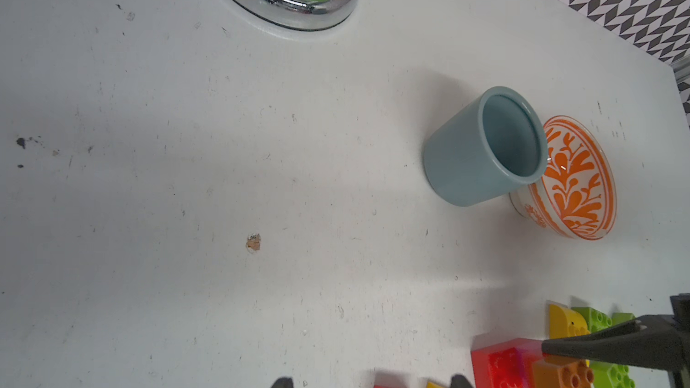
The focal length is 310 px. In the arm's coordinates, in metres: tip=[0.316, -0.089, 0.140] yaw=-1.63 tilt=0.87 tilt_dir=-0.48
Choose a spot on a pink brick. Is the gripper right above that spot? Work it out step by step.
Pink brick: pixel (528, 356)
Spot straight below the gripper: (275, 347)
Offset right in the picture ≈ 0.198 m
Offset up in the picture ≈ -0.011 m
Picture right, in the arm's axes = (cos(yaw), sin(yaw)) = (cos(-1.63), sin(-1.63)) = (-0.059, -0.998)
Picture up, in the arm's axes = (-sin(yaw), cos(yaw)) = (0.998, -0.059)
Move = offset right × picture right + offset up × picture up = 0.198 × (-0.059, -0.998) + (-0.011) × (0.998, -0.059) = (-0.023, -0.197) m
Target = tip + move = (0.316, -0.089) + (-0.023, -0.197) = (0.293, -0.286) m
Length of the move = √((-0.023)² + (-0.197)²) = 0.198 m
Lined up (within 0.02 m)? 0.198 ≥ 0.02, so no
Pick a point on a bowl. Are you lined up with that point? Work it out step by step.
Bowl: pixel (575, 179)
Spot straight below the gripper: (275, 347)
Offset right in the picture ≈ 0.304 m
Offset up in the picture ≈ 0.149 m
Picture right, in the arm's axes = (cos(yaw), sin(yaw)) = (cos(-1.63), sin(-1.63)) = (-0.059, -0.998)
Picture up, in the arm's axes = (-sin(yaw), cos(yaw)) = (0.998, -0.059)
Move = offset right × picture right + offset up × picture up = 0.304 × (-0.059, -0.998) + 0.149 × (0.998, -0.059) = (0.131, -0.312) m
Target = tip + move = (0.316, -0.089) + (0.131, -0.312) = (0.447, -0.401) m
Length of the move = √(0.131² + (-0.312)²) = 0.338 m
Lined up (within 0.02 m)? 0.338 ≥ 0.02, so no
